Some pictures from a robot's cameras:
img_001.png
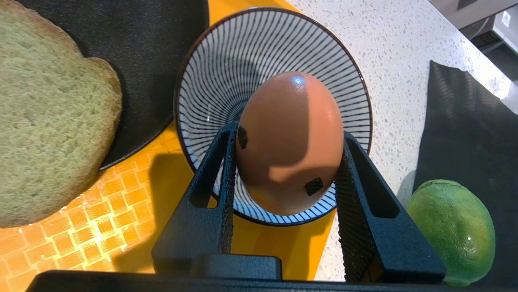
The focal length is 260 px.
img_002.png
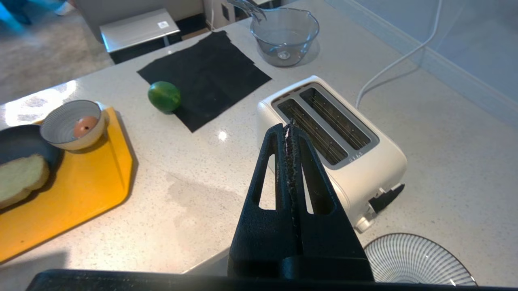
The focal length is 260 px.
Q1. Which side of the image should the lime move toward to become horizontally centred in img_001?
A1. Left.

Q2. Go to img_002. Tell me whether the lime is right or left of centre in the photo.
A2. Left.

